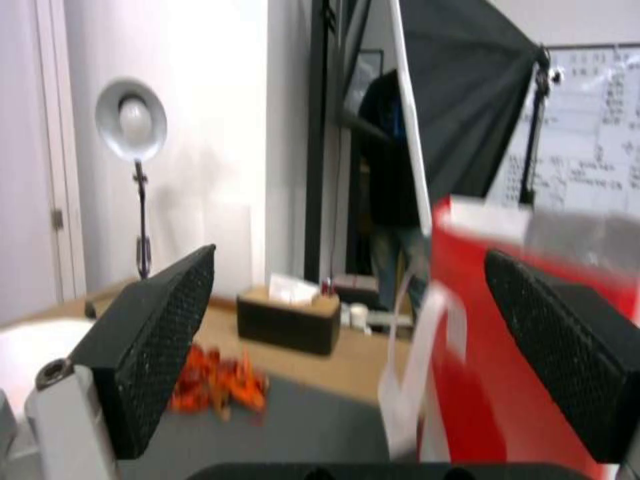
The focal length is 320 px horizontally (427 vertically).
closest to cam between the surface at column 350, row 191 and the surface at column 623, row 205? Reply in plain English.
Going with the surface at column 350, row 191.
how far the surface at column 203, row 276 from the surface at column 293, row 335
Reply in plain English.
Around 63.0 centimetres, point to point.
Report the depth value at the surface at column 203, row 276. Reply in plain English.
11.1 centimetres from the camera.
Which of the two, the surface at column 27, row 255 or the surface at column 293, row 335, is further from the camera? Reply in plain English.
The surface at column 27, row 255, it's more distant.
